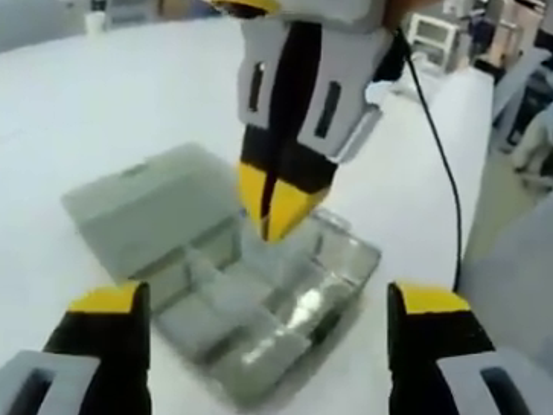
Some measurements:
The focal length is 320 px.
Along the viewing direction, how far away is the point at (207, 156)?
Approximately 34.4 centimeters
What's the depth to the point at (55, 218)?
Approximately 27.8 centimeters
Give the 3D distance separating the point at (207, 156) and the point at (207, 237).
Approximately 12.3 centimeters
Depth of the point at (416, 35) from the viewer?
Approximately 110.7 centimeters
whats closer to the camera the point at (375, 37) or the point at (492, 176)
The point at (375, 37)
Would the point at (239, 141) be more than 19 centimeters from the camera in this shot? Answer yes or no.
Yes
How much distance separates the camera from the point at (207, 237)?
Approximately 25.3 centimeters
